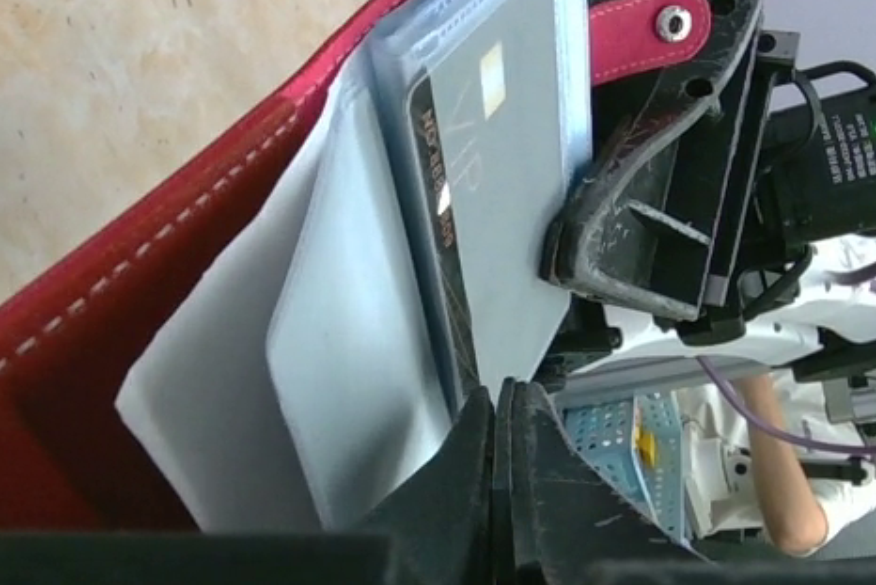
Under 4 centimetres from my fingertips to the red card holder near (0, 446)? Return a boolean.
False
